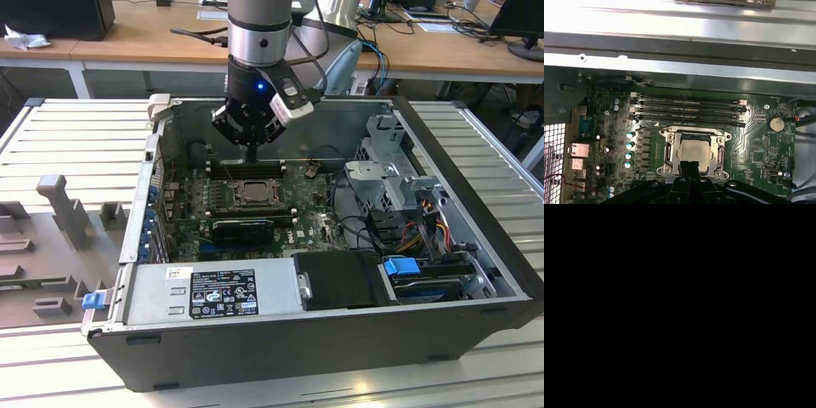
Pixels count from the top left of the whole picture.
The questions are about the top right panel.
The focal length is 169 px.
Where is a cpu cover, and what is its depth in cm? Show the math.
Pixel: (672, 150)
Edge pixels: (664, 151), (724, 155)
Span in pixels = sqrt((724 - 664)^2 + (155 - 151)^2) = 60 px
Real span: about 8.3 cm
Depth = focal length * real span / span in pixels = 169 * 8.3 / 60 = 23.4 cm
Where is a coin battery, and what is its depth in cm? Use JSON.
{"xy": [775, 124], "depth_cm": 23.4}
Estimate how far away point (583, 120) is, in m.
0.236
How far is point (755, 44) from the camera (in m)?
0.270
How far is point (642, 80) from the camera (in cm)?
22.0
